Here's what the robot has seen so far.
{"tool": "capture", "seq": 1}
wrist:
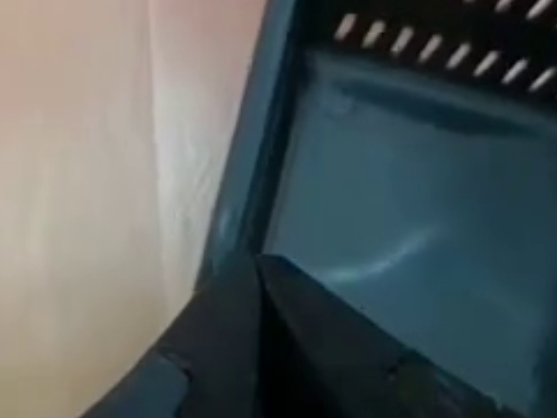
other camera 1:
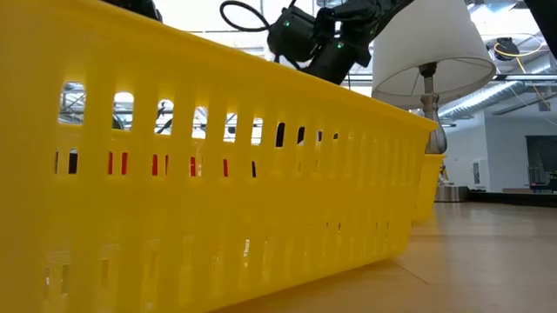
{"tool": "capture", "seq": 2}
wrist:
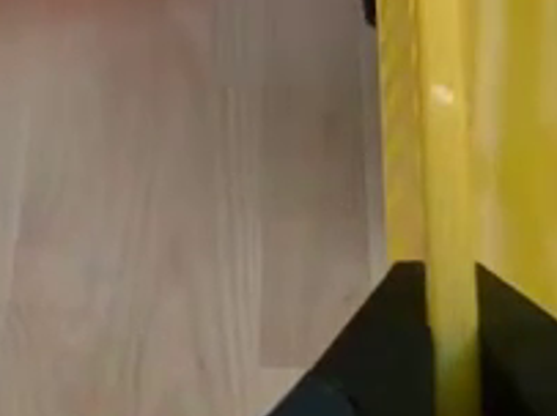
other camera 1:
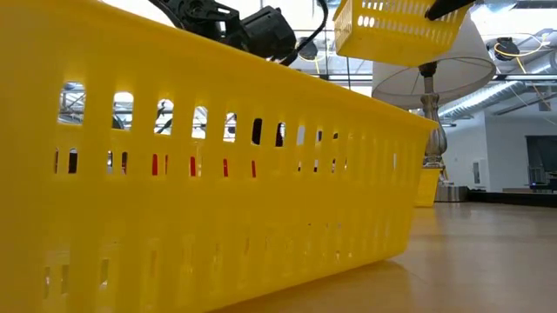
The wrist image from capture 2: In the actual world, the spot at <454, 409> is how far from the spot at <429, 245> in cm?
Around 1.7 centimetres.

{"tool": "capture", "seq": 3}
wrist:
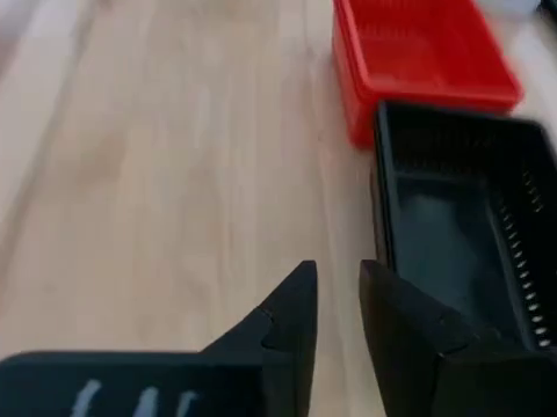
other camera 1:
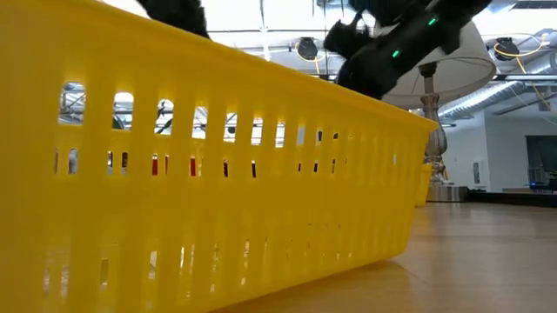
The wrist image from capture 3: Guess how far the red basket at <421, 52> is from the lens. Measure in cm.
Around 34.7 centimetres.

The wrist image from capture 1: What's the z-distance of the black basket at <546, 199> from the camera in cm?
Around 18.6 centimetres.

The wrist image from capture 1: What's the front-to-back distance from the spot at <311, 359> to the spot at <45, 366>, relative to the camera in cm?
Around 8.6 centimetres.

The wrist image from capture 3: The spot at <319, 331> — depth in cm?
Around 21.1 centimetres.

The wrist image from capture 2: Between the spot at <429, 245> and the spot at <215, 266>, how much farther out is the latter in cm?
Around 25.4 centimetres.

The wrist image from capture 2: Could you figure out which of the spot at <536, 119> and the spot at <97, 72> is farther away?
The spot at <97, 72>.

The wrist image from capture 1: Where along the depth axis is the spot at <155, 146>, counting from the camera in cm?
Around 17.4 centimetres.

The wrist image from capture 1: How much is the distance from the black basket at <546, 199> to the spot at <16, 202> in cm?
Around 12.4 centimetres.

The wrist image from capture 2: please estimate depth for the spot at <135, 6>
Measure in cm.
Around 37.6 centimetres.

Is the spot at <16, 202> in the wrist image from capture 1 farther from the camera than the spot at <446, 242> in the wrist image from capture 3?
Nope.

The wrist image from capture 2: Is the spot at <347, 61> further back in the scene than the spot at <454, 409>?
Yep.

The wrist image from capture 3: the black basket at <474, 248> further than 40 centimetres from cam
Nope.

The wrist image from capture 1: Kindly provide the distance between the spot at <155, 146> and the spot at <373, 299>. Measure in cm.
Around 6.0 centimetres.

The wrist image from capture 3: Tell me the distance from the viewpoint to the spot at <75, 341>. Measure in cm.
Around 19.7 centimetres.

